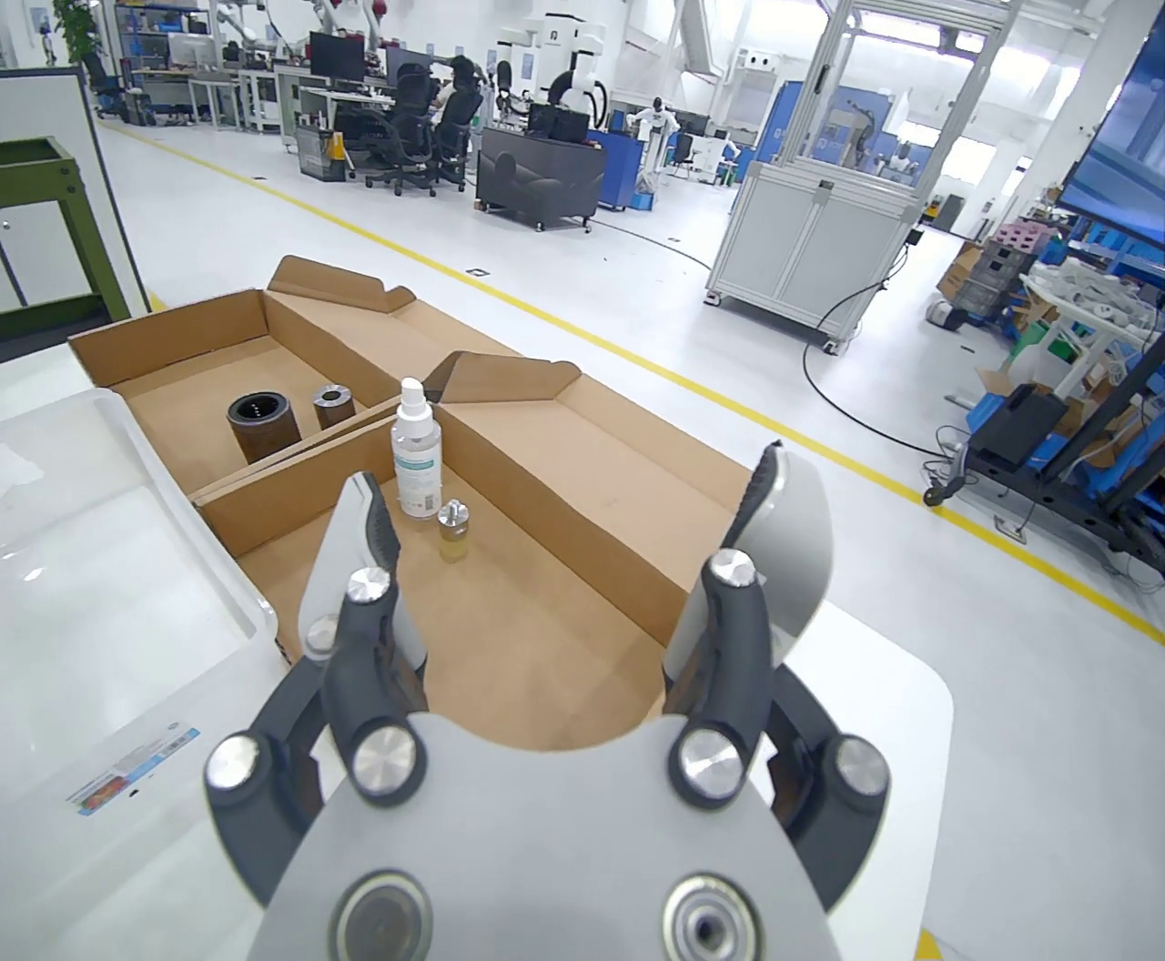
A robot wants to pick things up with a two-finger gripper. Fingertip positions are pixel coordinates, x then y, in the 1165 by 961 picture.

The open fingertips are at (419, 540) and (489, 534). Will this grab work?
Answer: Yes

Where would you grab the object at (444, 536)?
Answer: [[432, 534], [475, 532]]

